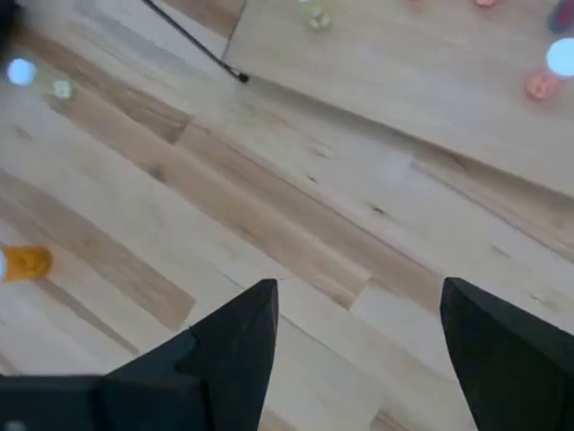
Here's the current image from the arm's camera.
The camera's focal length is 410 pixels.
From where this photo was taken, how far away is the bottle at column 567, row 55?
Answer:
about 276 millimetres
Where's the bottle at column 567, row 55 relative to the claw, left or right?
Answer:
right
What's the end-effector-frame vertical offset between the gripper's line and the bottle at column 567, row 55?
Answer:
69 millimetres up
